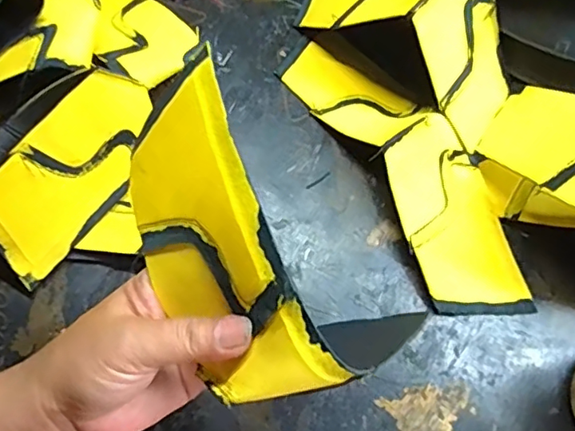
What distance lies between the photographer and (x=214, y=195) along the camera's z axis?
250 mm

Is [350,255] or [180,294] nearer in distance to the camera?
[180,294]

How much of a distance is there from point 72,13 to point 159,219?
0.672ft

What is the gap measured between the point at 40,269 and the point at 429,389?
0.294 metres

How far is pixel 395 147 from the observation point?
0.425m

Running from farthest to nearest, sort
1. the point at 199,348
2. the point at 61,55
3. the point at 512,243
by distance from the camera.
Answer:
the point at 512,243 > the point at 61,55 > the point at 199,348

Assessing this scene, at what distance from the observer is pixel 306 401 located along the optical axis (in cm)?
39.2

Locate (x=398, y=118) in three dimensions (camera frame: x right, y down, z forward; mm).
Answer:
(92, -82, 463)

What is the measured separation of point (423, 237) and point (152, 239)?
22.8 cm

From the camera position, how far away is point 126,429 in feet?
0.918

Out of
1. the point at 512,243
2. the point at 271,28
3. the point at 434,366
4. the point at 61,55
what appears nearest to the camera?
the point at 61,55

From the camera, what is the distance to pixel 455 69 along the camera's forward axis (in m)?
0.434

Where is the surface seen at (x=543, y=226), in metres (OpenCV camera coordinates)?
(0.201, 0.007, 0.454)

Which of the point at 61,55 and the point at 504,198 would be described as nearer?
the point at 61,55

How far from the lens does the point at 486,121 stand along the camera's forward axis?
1.510 feet

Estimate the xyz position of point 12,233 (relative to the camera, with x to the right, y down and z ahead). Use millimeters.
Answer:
(-196, 13, 370)

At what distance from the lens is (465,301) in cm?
42.7

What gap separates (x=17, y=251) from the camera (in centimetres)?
37.5

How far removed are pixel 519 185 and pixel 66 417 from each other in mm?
378

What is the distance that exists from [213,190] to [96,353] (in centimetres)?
9.6

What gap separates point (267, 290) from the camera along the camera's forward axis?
0.237 meters

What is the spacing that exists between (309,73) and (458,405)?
29.3 centimetres

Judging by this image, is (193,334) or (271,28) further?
(271,28)
